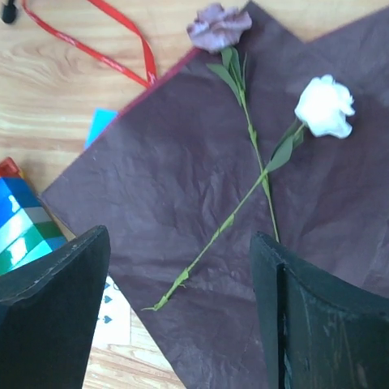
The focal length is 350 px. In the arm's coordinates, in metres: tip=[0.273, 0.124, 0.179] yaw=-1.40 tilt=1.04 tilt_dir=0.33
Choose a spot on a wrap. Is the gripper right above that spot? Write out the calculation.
Wrap: pixel (354, 210)
Going straight down, the gripper lands at: (238, 238)
Error right in the image ≈ 0.092 m
Error up in the image ≈ 0.019 m
Image right, in the arm's axes = (cos(yaw), sin(yaw)) = (cos(-1.40), sin(-1.40)) = (0.170, -0.985)
Image up, in the arm's axes = (-sin(yaw), cos(yaw)) = (0.985, 0.170)
Move = error right × image right + error up × image up = 0.092 × (0.170, -0.985) + 0.019 × (0.985, 0.170) = (0.034, -0.087) m
Goal = tip + move = (0.273, 0.124) + (0.034, -0.087) = (0.307, 0.037) m
Distance to move = √(0.034² + (-0.087)²) = 0.093 m
Lined up (within 0.02 m)? 0.093 ≥ 0.02, so no
